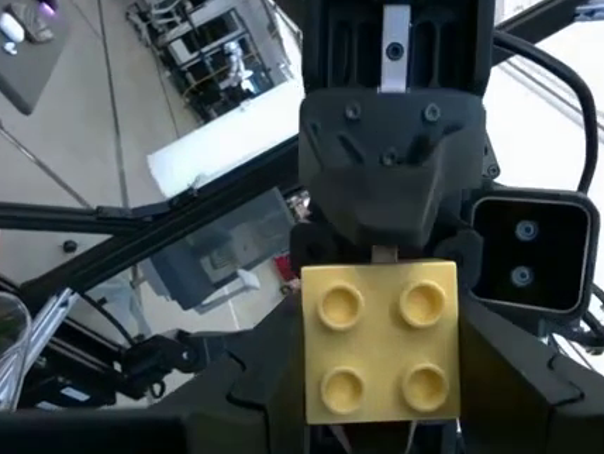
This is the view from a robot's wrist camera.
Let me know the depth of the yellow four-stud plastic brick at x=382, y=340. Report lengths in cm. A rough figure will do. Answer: ~9 cm
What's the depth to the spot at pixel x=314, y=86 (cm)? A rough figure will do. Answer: ~16 cm
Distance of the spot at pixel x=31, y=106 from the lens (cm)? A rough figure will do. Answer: ~82 cm
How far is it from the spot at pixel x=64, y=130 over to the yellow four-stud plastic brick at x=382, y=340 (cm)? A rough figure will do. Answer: ~342 cm
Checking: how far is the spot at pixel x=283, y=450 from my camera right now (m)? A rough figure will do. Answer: ~0.07 m
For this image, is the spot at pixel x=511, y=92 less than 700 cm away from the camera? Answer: yes
